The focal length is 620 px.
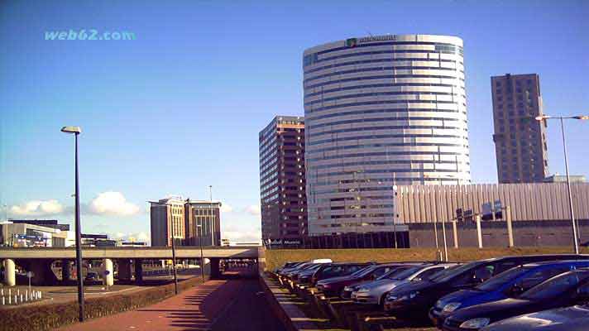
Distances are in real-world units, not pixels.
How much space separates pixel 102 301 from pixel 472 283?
740 inches

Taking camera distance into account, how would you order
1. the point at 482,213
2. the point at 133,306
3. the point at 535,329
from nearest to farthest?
the point at 535,329 → the point at 133,306 → the point at 482,213

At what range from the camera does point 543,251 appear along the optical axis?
247ft

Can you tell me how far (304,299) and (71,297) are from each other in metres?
41.2

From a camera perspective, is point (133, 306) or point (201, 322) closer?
point (201, 322)

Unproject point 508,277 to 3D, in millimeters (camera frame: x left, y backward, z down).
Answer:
(-4354, -12570, 2282)

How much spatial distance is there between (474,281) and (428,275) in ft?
12.8

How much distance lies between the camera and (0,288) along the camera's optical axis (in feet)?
257

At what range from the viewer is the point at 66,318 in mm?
23375

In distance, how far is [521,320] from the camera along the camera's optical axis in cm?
885

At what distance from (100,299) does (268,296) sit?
9.31 metres

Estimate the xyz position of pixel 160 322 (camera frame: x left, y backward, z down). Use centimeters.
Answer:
(524, -2406, 611)

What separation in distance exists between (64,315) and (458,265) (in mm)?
14769

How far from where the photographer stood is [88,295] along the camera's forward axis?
190 ft

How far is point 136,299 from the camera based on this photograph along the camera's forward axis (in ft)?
108

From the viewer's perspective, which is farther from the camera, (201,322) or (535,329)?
(201,322)

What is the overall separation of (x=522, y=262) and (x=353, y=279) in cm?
966

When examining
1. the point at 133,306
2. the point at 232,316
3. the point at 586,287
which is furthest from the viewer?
the point at 133,306

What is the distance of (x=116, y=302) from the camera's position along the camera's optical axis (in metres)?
29.3

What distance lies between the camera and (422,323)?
14227mm

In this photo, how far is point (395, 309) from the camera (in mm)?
14320

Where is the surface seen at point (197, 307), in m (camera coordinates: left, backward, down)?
(5.09, -32.34, 7.43)

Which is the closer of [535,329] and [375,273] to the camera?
[535,329]
